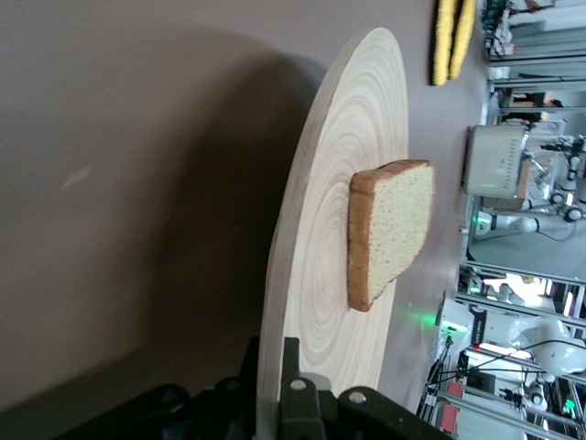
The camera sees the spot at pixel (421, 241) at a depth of 331 mm.
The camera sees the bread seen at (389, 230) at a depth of 265 mm.
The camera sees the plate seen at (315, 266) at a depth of 206 mm.
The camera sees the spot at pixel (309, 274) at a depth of 199 mm.
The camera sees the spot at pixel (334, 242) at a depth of 229 mm.
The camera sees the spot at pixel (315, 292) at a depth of 211 mm.
